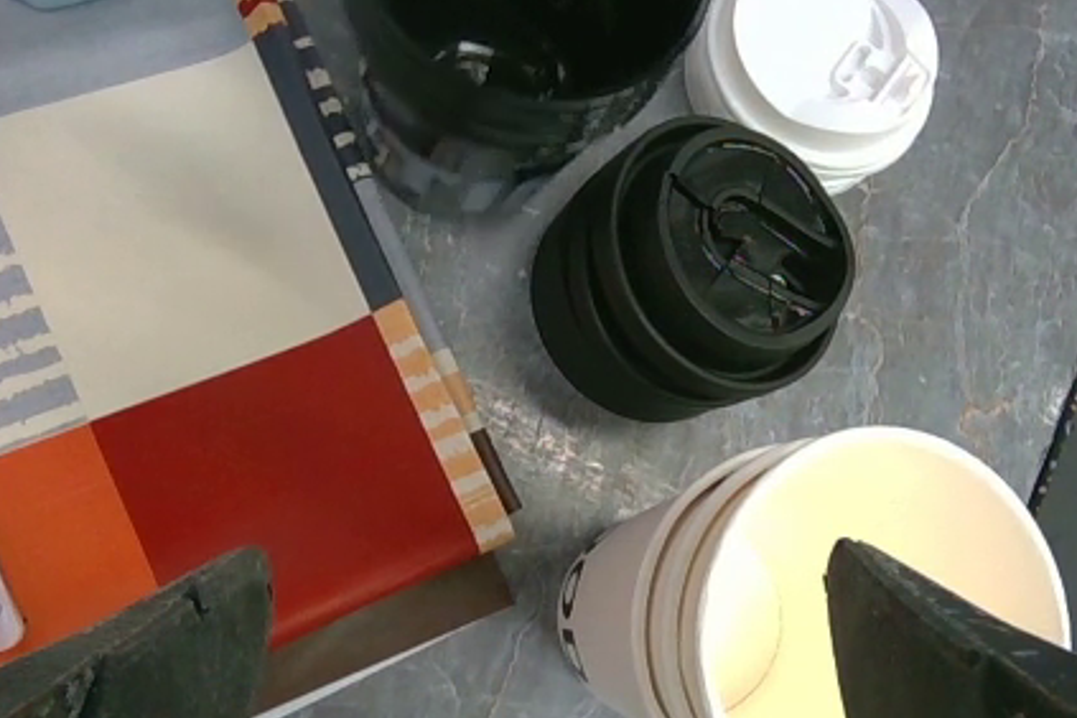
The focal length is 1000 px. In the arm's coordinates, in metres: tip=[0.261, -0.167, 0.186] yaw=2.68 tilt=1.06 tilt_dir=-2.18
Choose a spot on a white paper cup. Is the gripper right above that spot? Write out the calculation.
White paper cup: pixel (772, 637)
Where the gripper would land: (420, 588)
Error right in the image: about 0.106 m
Error up in the image: about -0.017 m
Image right, in the arm's axes = (cos(yaw), sin(yaw)) = (cos(2.68), sin(2.68)) = (-0.895, 0.445)
Image up, in the arm's axes = (-sin(yaw), cos(yaw)) = (-0.445, -0.895)
Move = error right * image right + error up * image up = 0.106 * (-0.895, 0.445) + (-0.017) * (-0.445, -0.895) = (-0.087, 0.062) m
New position = tip + move = (0.261, -0.167) + (-0.087, 0.062) = (0.174, -0.105) m
Distance to move = sqrt((-0.087)^2 + 0.062^2) = 0.107 m
Lined up (within 0.02 m)? 0.107 >= 0.02, so no
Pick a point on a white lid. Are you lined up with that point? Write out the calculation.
White lid: pixel (823, 59)
Where the gripper would land: (420, 588)
Error right in the image: about 0.138 m
Error up in the image: about 0.185 m
Image right, in the arm's axes = (cos(yaw), sin(yaw)) = (cos(2.68), sin(2.68)) = (-0.895, 0.445)
Image up, in the arm's axes = (-sin(yaw), cos(yaw)) = (-0.445, -0.895)
Move = error right * image right + error up * image up = 0.138 * (-0.895, 0.445) + 0.185 * (-0.445, -0.895) = (-0.206, -0.104) m
New position = tip + move = (0.261, -0.167) + (-0.206, -0.104) = (0.055, -0.271) m
Distance to move = sqrt((-0.206)^2 + (-0.104)^2) = 0.231 m
Lined up (within 0.02 m)? 0.231 >= 0.02, so no
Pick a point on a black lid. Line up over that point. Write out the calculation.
Black lid: pixel (709, 266)
Where the gripper would land: (420, 588)
Error right in the image: about 0.076 m
Error up in the image: about 0.090 m
Image right, in the arm's axes = (cos(yaw), sin(yaw)) = (cos(2.68), sin(2.68)) = (-0.895, 0.445)
Image up, in the arm's axes = (-sin(yaw), cos(yaw)) = (-0.445, -0.895)
Move = error right * image right + error up * image up = 0.076 * (-0.895, 0.445) + 0.090 * (-0.445, -0.895) = (-0.108, -0.047) m
New position = tip + move = (0.261, -0.167) + (-0.108, -0.047) = (0.153, -0.214) m
Distance to move = sqrt((-0.108)^2 + (-0.047)^2) = 0.118 m
Lined up to begin with (within 0.02 m)? 0.118 >= 0.02, so no
